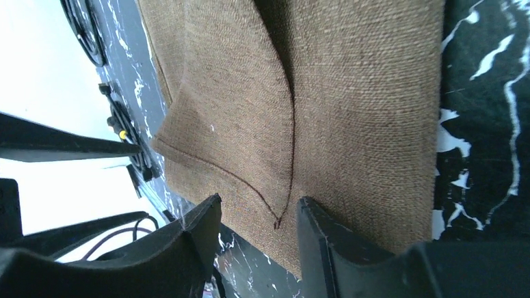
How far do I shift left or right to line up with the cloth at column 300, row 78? Best guess: 20mm to the right.
